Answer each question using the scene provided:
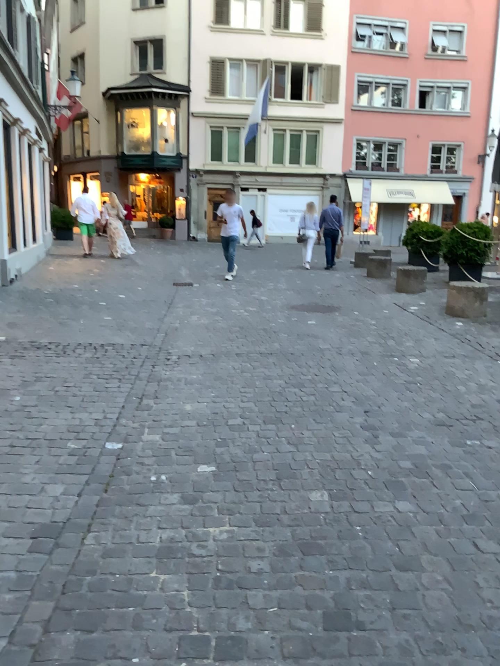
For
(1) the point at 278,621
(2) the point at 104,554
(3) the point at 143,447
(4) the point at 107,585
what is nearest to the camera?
(1) the point at 278,621

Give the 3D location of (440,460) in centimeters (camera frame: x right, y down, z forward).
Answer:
(101, 71, 292)

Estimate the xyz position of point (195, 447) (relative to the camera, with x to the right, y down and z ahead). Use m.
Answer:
(-0.30, 0.67, 3.06)

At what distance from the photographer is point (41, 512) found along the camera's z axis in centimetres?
238

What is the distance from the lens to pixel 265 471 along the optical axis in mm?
2779

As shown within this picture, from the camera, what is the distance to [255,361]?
475 cm

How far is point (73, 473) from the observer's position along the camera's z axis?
8.96 feet

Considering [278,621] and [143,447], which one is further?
[143,447]

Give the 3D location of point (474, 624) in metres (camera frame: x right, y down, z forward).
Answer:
(0.71, 0.94, 1.75)

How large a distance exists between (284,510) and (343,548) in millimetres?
354

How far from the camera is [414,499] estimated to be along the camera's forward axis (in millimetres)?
2512

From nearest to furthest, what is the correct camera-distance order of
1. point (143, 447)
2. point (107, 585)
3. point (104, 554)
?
1. point (107, 585)
2. point (104, 554)
3. point (143, 447)

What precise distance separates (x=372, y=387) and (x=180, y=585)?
2.54m

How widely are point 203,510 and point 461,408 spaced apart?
2122 millimetres

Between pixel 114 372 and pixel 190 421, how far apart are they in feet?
3.94

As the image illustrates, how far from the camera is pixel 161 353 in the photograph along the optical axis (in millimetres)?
4918

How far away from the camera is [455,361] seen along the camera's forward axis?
4973 millimetres

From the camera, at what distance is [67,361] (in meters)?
4.61

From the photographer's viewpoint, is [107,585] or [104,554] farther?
[104,554]

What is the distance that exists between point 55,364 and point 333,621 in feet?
11.1

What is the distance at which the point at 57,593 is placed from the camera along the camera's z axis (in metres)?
1.89

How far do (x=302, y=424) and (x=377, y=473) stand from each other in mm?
721
